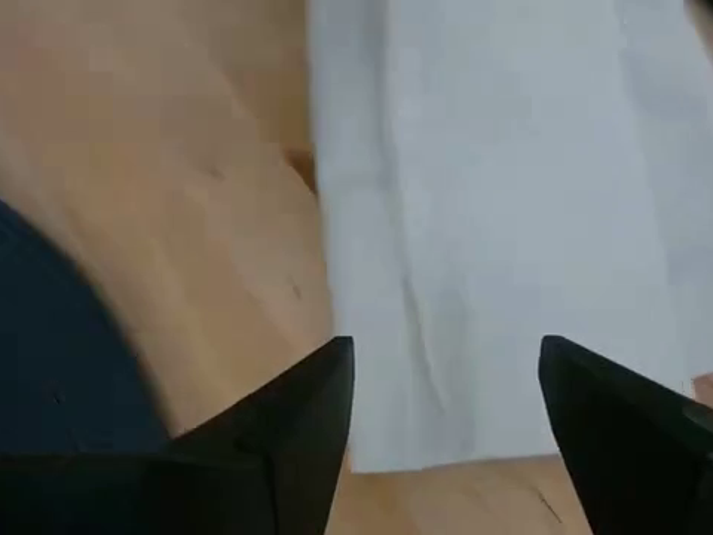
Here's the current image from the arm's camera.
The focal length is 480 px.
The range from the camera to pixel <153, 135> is 213 millimetres.
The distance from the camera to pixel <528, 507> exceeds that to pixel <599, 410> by 98 millimetres.
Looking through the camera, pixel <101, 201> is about 205 millimetres away.
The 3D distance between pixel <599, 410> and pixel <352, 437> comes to 120 millimetres.
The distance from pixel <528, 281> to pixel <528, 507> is 88 millimetres.
